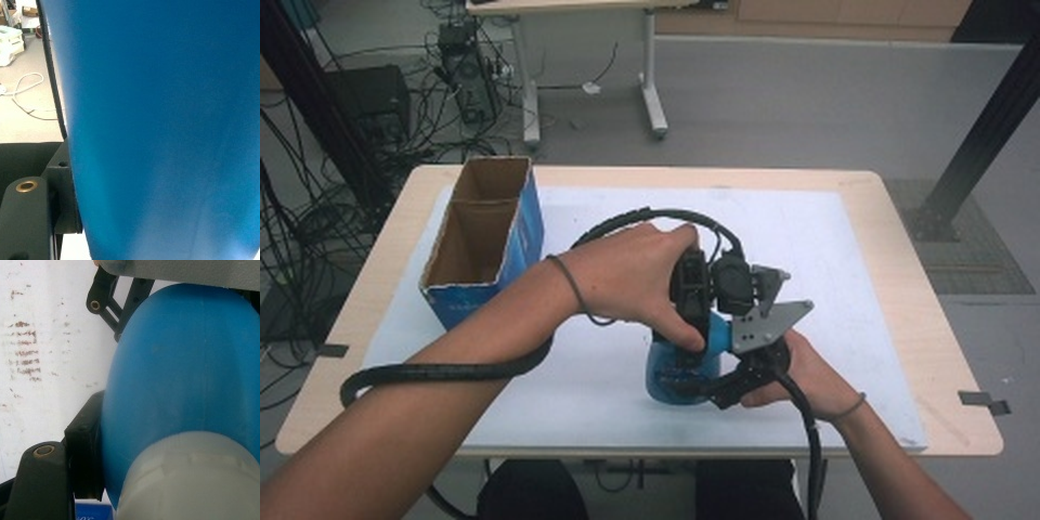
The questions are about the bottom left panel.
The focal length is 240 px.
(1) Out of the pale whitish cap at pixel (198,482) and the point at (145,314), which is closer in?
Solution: The pale whitish cap at pixel (198,482).
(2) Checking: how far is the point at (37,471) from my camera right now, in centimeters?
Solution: 6.3 cm.
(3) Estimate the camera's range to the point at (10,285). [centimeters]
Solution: 29.2 cm.
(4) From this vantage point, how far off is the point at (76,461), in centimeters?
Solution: 7.7 cm.
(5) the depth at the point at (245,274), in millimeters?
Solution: 72 mm.
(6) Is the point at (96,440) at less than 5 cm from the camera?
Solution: No.
